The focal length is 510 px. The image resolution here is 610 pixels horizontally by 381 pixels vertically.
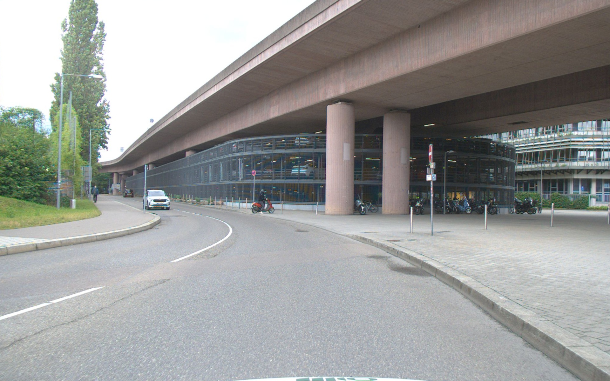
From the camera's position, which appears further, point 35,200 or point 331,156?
point 331,156

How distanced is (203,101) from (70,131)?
17834 mm

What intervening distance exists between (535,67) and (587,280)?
794 inches

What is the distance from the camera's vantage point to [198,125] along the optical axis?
68.9 m

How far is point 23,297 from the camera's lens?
23.2 ft

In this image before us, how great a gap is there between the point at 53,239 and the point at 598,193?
7141 cm

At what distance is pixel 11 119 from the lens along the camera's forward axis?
3172 cm

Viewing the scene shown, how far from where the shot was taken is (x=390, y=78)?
2946 cm

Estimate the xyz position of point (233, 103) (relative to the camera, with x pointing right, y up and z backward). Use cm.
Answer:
(-776, 811, -5214)

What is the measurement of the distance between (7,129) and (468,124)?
118ft

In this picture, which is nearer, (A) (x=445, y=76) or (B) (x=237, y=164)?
(A) (x=445, y=76)

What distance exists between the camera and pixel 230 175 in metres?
52.2

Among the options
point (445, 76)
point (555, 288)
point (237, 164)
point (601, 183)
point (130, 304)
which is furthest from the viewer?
point (601, 183)

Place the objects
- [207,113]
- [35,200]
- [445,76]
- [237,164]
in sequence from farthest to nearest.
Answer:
[207,113], [237,164], [35,200], [445,76]

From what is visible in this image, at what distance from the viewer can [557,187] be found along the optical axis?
259 ft

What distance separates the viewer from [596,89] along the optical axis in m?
34.3

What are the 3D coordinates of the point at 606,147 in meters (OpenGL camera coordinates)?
(41.46, 5.34, -71.74)

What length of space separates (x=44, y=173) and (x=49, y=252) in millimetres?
22659

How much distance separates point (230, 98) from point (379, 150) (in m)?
15.8

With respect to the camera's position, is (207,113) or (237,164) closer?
(237,164)

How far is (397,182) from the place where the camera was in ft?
123

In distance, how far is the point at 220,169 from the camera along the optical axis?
185 feet

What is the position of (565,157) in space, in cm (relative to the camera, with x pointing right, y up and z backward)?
(3783, 417, -7602)
